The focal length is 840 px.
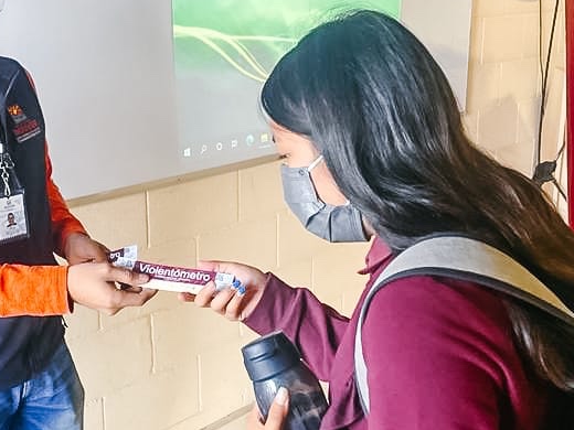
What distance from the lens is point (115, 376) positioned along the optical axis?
2.27 meters

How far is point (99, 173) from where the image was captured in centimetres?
208

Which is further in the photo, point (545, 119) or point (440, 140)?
point (545, 119)

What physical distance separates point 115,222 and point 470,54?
1.82m

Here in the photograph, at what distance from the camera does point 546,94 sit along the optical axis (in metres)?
3.93

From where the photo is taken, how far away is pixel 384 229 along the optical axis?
951mm

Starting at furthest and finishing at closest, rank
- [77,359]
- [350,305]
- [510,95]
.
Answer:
[510,95] → [350,305] → [77,359]

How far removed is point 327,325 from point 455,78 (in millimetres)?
2152

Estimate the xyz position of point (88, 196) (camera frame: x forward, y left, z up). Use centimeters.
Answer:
(207, 50, 5)

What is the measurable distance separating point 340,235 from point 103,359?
43.8 inches

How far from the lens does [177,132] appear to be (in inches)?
89.8

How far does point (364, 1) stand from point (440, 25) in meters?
0.47

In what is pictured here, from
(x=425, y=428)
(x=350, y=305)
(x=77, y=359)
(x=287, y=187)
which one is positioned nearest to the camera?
(x=425, y=428)

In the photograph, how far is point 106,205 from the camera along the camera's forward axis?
7.00 ft

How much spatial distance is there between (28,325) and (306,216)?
539 millimetres

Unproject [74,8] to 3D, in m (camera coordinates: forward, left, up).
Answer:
(1.95, 0.50, 0.49)

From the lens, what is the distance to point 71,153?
1999mm

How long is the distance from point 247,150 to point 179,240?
1.20 ft

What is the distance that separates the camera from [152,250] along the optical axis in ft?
7.54

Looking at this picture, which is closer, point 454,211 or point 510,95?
point 454,211

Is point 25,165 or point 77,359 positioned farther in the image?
point 77,359

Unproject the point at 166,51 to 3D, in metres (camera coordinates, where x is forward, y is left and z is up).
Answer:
(2.20, 0.32, 0.43)

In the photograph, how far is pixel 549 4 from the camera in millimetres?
3814
